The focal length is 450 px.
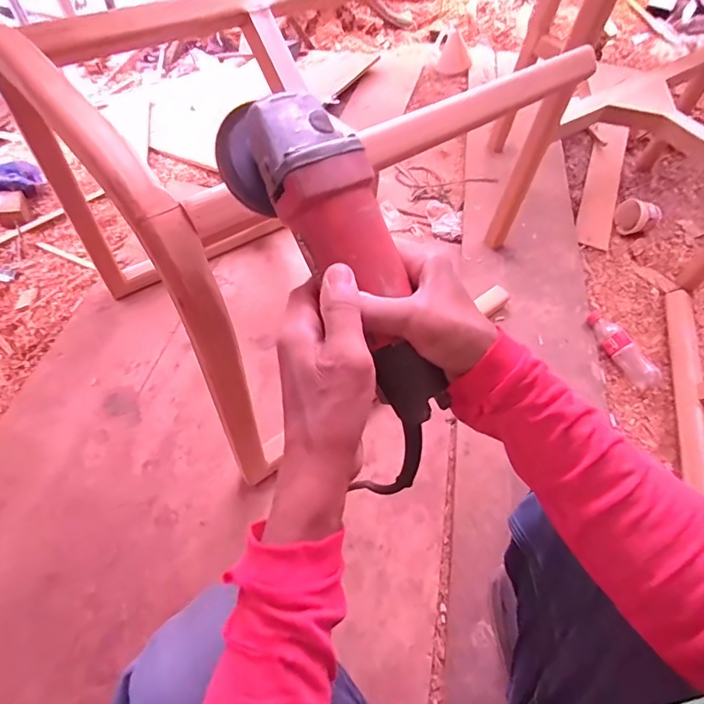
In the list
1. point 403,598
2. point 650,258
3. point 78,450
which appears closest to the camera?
point 403,598

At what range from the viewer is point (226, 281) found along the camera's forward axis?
42.64 inches

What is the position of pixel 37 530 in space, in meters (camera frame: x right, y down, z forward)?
(-0.514, 0.291, 0.733)

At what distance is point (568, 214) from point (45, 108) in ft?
4.202

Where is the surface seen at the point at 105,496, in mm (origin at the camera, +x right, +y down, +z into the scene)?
(-420, 246, 765)

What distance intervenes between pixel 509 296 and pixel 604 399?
0.318 meters

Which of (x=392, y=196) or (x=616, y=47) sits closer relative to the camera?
(x=392, y=196)

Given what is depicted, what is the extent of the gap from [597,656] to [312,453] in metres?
0.305

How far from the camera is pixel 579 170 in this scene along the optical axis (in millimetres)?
1481

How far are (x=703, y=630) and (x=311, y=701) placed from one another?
0.807 ft

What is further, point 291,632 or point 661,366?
point 661,366

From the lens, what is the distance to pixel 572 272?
3.857ft

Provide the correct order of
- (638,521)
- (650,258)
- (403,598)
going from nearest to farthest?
(638,521), (403,598), (650,258)

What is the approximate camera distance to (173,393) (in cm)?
89.9

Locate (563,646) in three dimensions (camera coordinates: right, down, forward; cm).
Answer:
(17.8, 24.8, 37.7)

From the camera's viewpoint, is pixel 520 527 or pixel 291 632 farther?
pixel 520 527

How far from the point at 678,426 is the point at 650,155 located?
103.7 cm

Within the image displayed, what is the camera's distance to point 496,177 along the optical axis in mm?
1414

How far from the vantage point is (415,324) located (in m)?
0.287

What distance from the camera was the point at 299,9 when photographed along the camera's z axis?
189.9cm

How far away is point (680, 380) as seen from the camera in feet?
3.127

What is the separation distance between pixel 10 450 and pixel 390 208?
108.4 cm

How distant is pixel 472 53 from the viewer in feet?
6.179
